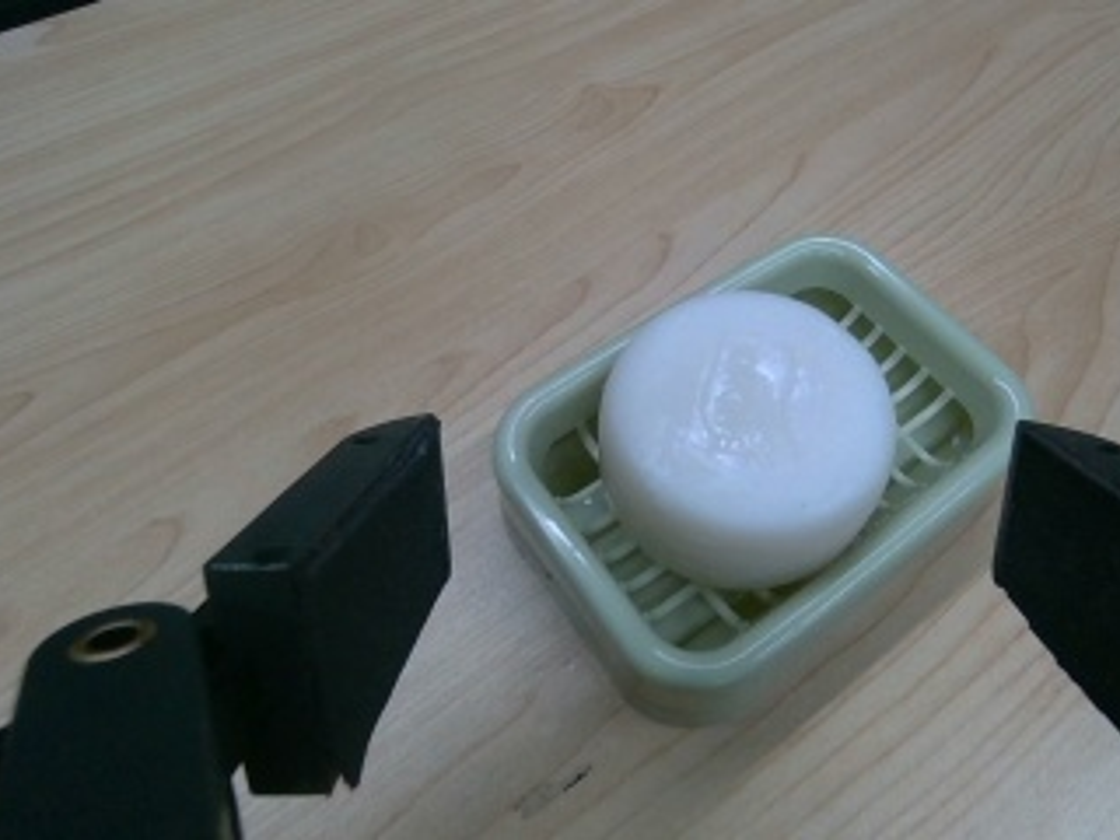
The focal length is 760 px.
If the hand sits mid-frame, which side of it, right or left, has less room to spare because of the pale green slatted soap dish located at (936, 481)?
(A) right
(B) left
(A) right
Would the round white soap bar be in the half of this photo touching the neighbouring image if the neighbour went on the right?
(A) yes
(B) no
(A) yes
